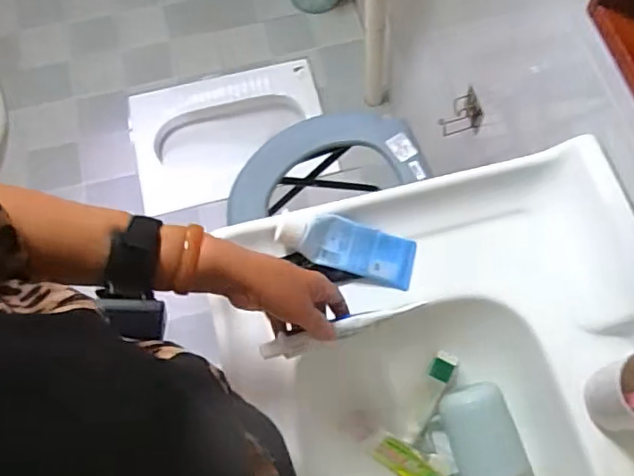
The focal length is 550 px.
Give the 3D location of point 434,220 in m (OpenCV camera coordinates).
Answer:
(0.142, -0.021, 0.651)

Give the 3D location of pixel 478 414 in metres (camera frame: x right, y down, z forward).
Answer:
(0.185, 0.203, 0.612)

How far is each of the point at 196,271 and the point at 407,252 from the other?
28.2 cm

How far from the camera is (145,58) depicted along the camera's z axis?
1.870m

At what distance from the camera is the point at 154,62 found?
1.858 meters

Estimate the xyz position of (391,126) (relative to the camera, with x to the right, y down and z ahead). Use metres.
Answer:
(0.154, -0.226, 1.112)

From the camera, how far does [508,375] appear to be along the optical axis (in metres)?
0.649

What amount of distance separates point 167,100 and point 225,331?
53.42 inches

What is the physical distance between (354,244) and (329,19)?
1.403 m

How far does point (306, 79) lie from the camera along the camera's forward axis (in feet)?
5.825

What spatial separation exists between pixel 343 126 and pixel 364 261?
54.2cm

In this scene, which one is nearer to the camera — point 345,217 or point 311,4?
point 345,217

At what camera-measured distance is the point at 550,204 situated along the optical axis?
63.8 centimetres

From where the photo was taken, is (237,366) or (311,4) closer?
(237,366)

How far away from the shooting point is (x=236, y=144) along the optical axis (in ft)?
5.833

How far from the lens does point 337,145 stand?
112.2 cm

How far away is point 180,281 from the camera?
460 millimetres

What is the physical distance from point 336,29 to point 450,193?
1.326m

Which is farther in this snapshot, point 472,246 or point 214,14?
point 214,14

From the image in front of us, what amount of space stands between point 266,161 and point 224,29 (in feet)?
3.138

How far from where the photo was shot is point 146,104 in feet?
5.900
